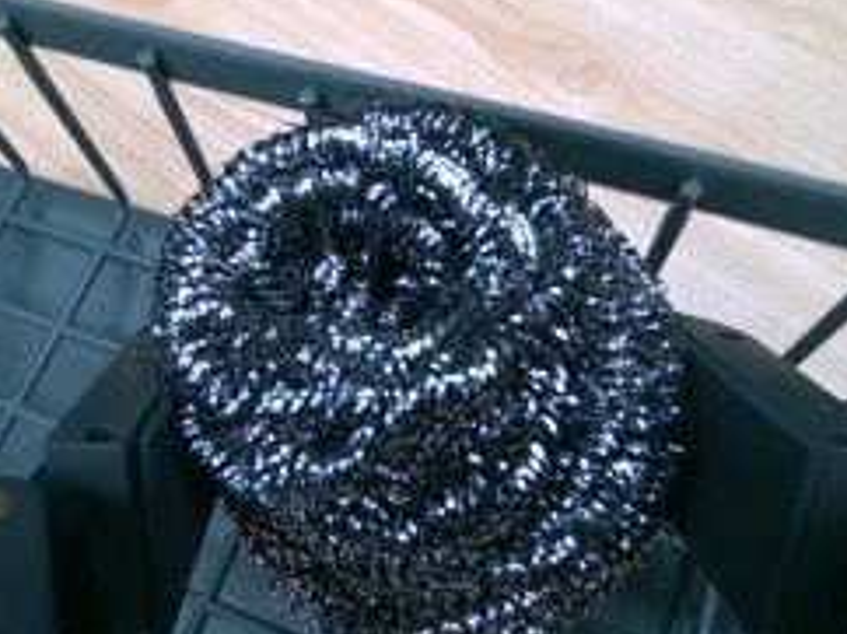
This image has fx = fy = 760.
[request] For a two-finger grasp, how wide is the round steel wool scourer at x=418, y=324? I need it in meters. Leave out the unit.
[reply] 0.049
[request] what is distance of the round steel wool scourer at x=418, y=324 to the camera
I need it in meters. Leave out the unit.
[reply] 0.074
